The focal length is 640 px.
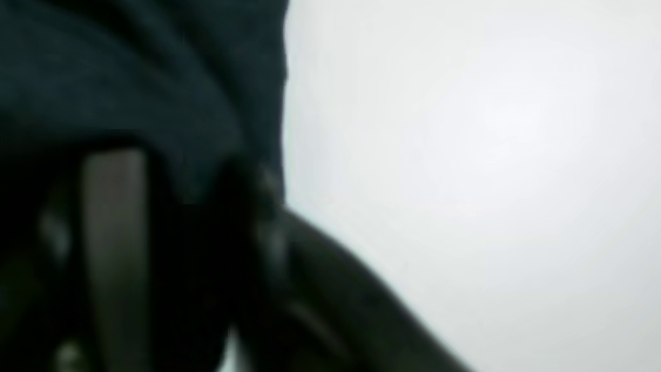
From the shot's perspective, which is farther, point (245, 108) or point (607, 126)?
point (607, 126)

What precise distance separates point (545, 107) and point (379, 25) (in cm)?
4.1

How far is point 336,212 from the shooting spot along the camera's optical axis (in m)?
0.144

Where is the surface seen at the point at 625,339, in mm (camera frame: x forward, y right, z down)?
(154, 62, 34)

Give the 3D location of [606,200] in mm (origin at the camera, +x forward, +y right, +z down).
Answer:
(160, 59, 4)

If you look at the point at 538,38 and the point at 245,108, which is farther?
the point at 538,38

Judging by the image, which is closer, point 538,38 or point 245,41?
point 245,41

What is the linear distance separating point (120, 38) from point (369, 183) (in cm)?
6.1

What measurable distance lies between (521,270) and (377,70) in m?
0.054

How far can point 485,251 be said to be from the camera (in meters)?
0.150

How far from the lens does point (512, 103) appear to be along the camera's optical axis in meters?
0.159

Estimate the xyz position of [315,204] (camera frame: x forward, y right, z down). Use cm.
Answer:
(14.3, -0.4, 0.4)

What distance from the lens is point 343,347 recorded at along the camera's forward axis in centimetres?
7.3

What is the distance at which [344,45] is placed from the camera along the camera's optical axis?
15.2cm

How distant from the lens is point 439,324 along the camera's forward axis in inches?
5.68

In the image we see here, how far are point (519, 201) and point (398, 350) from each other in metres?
0.090

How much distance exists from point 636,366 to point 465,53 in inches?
3.06

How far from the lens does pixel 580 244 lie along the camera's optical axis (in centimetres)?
15.6

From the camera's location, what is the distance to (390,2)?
0.157 meters

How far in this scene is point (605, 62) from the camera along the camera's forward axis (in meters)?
0.166

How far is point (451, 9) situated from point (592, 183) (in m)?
0.050
